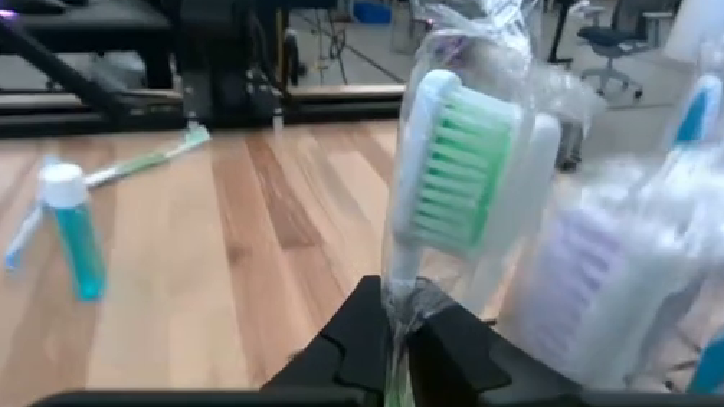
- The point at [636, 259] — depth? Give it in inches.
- I'd estimate 4.7 inches.
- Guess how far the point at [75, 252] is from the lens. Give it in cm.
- The point at [75, 252] sits about 30.3 centimeters away.
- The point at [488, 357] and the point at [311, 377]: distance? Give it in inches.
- 1.0 inches
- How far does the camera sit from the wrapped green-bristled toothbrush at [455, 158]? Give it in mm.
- The depth is 86 millimeters.
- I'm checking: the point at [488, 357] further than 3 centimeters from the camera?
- Yep
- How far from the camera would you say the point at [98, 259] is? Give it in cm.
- 32.1 centimeters, roughly.
